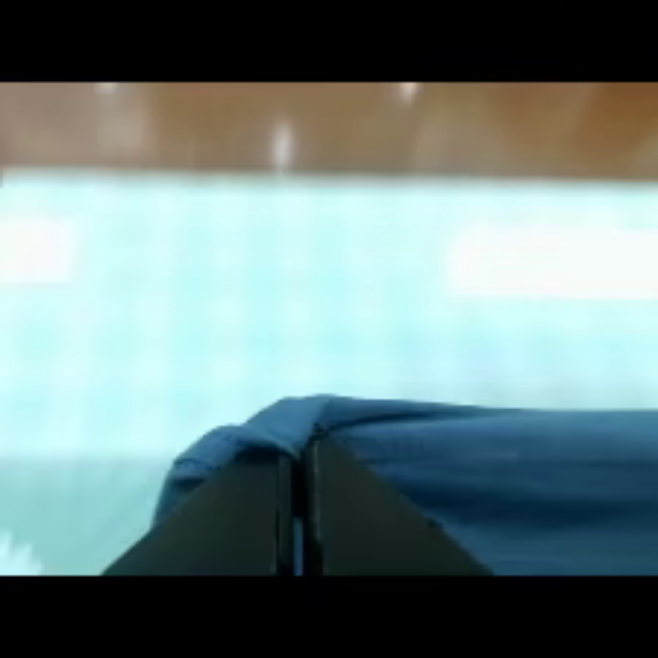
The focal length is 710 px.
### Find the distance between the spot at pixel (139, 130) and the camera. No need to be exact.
~0.75 metres.

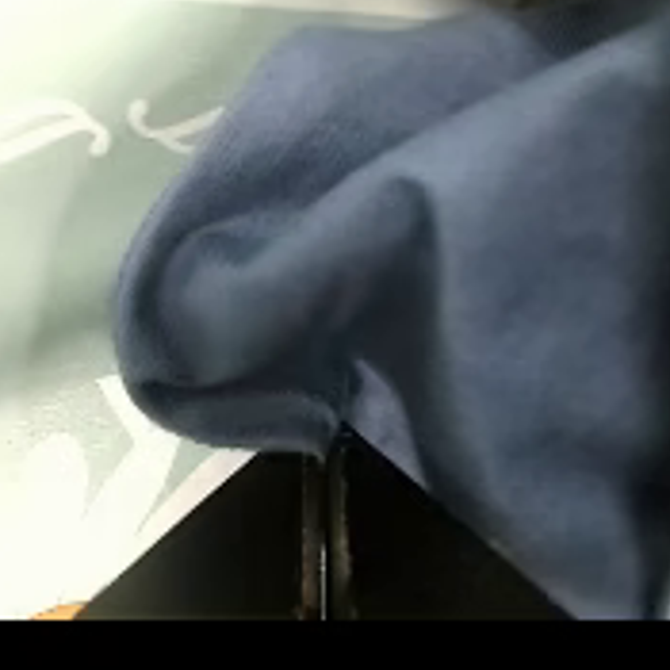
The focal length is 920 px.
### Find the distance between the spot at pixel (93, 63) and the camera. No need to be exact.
~0.13 metres.

